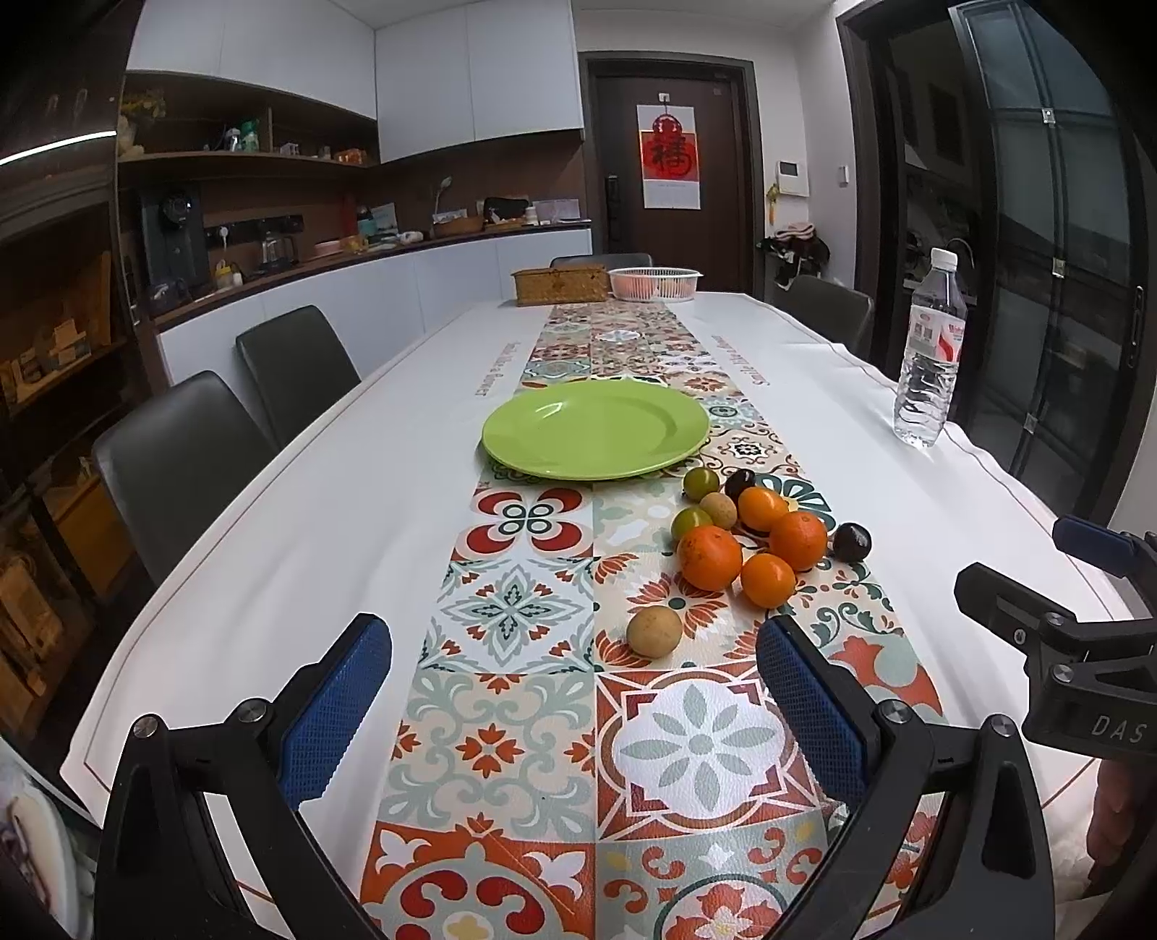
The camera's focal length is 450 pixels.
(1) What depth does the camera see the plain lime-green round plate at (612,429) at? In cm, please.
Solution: 43.4 cm
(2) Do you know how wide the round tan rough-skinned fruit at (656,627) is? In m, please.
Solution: 0.027 m
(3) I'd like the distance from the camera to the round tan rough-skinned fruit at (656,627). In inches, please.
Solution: 8.3 in
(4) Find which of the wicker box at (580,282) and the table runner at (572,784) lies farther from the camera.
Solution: the wicker box
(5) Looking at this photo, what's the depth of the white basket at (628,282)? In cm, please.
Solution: 109.3 cm
